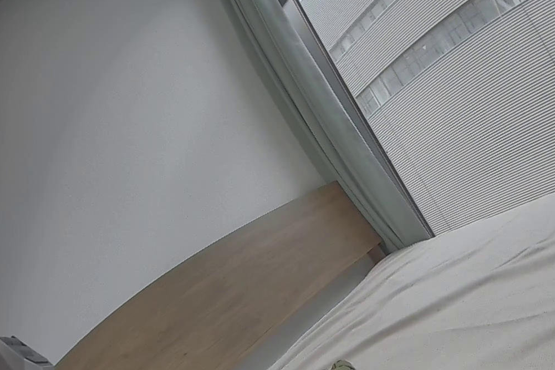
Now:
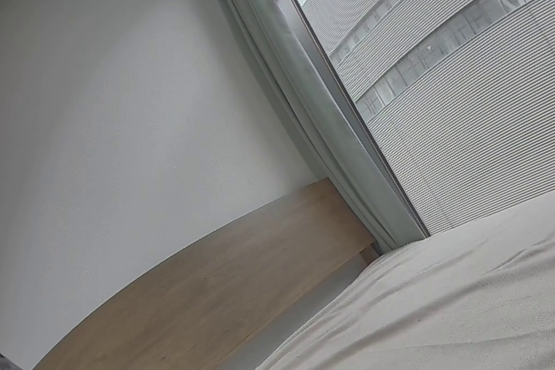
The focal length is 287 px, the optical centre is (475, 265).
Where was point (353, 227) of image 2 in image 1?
[361, 227]
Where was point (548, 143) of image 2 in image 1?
[545, 148]
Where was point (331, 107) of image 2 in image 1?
[339, 113]
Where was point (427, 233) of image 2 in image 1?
[432, 233]
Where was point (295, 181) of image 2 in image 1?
[305, 184]
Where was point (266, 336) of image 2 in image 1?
[282, 332]
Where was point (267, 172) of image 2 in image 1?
[277, 176]
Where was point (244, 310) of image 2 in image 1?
[262, 308]
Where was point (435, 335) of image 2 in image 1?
[455, 321]
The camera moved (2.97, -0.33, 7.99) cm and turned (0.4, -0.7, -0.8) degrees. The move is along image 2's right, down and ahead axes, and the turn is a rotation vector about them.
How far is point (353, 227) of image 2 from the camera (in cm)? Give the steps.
In image 1: (361, 227)
Lens distortion: too large to triangulate
Depth by eye ~ 128.9 cm
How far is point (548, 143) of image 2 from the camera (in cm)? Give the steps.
In image 1: (545, 148)
Lens distortion: too large to triangulate
Depth by eye ~ 95.3 cm
